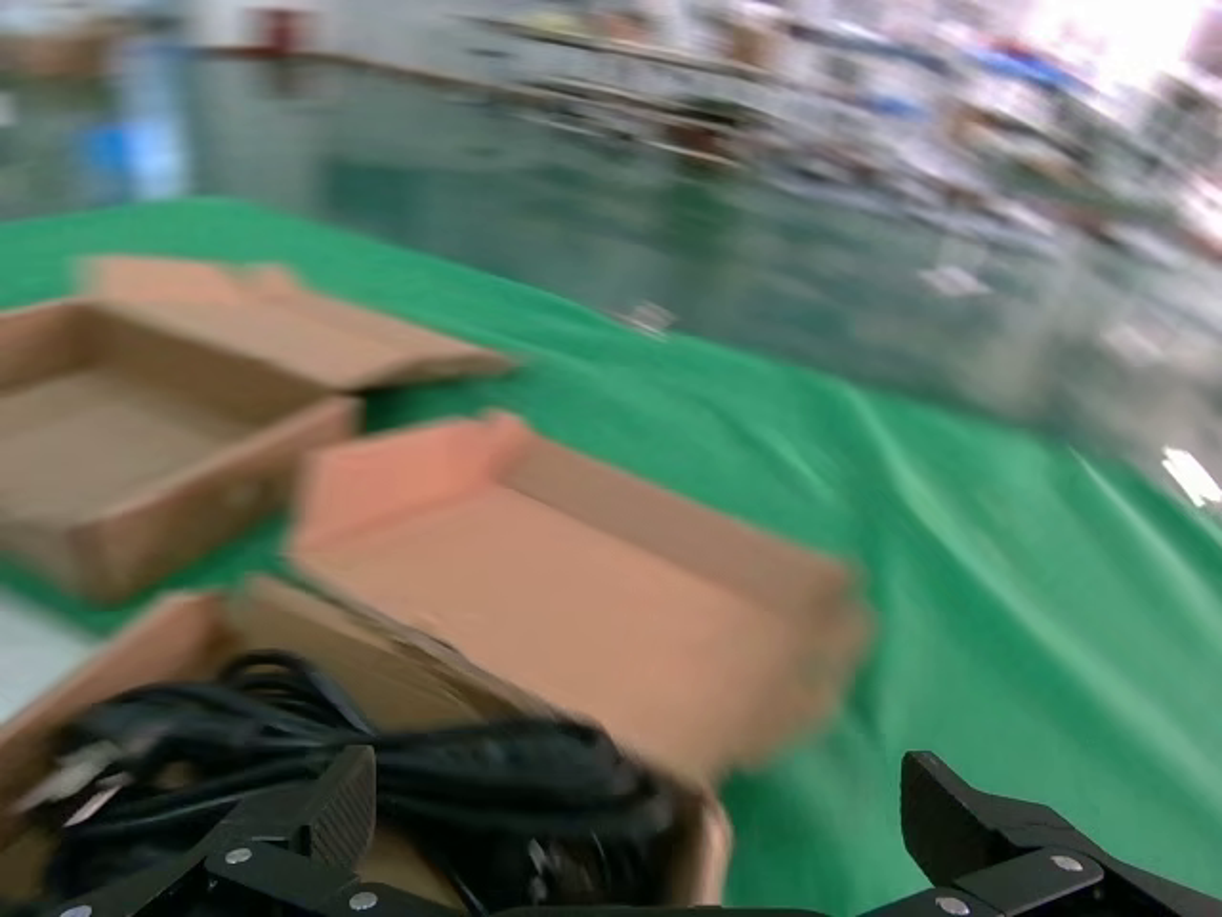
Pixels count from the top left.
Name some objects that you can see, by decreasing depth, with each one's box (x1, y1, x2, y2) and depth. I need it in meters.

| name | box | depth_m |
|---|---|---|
| open cardboard box | [0, 258, 512, 602] | 0.511 |
| open cardboard box | [0, 579, 731, 907] | 0.326 |
| black cable bundle | [46, 651, 676, 913] | 0.249 |

